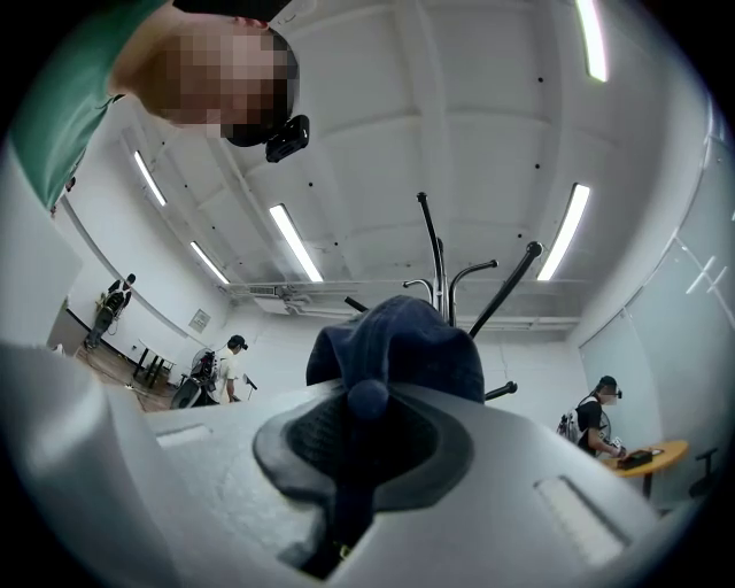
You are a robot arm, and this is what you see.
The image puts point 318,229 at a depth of 2.87 metres.
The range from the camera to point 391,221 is 2.64 metres.
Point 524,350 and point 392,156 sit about 3.62 metres from each other.
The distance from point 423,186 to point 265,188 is 2.48 metres.
